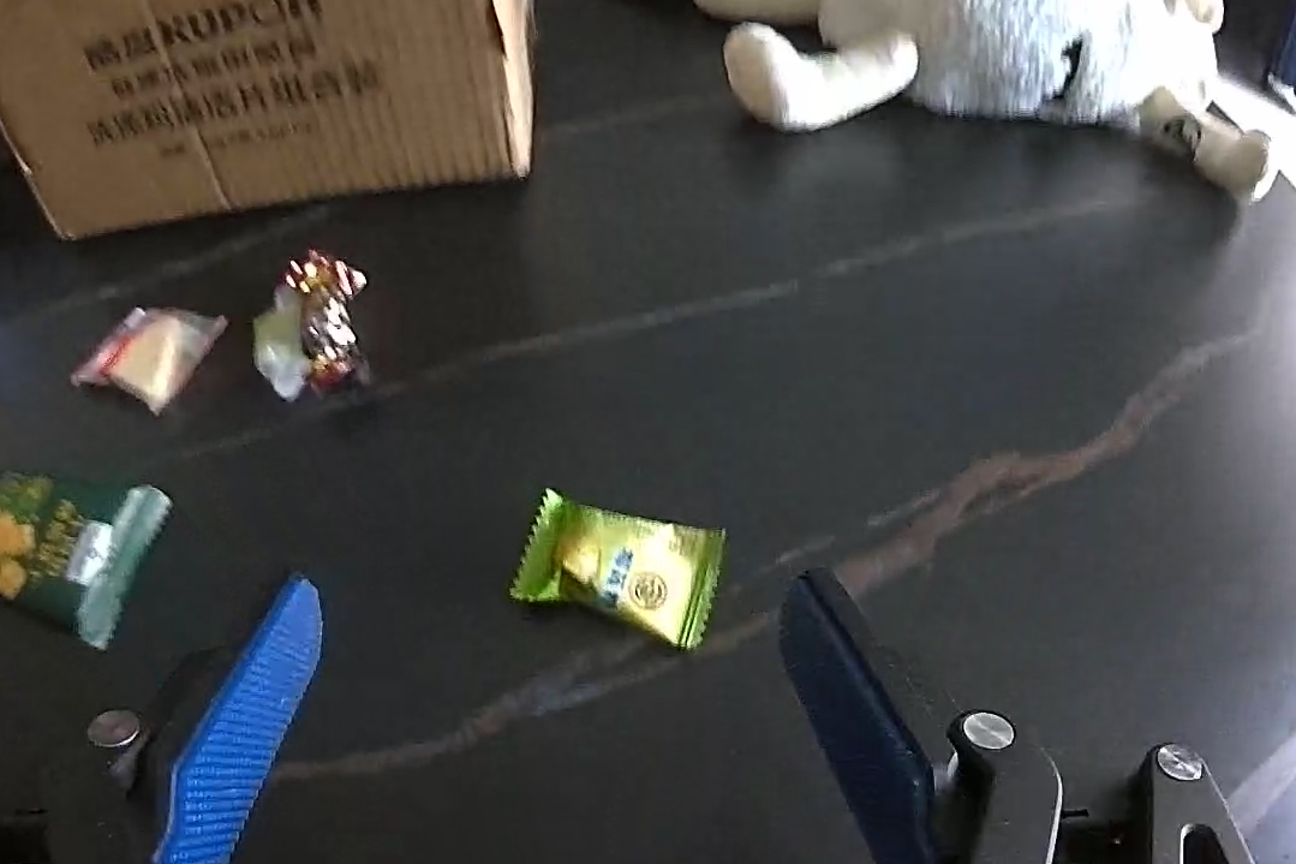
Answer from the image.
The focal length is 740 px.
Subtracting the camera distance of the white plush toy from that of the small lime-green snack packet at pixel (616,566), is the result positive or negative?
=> negative
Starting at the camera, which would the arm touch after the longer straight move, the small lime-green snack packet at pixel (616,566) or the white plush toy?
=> the white plush toy
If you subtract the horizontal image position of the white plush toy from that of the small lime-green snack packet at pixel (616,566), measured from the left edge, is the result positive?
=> no
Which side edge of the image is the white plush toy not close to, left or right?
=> left
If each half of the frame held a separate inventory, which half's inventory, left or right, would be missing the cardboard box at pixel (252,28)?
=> right
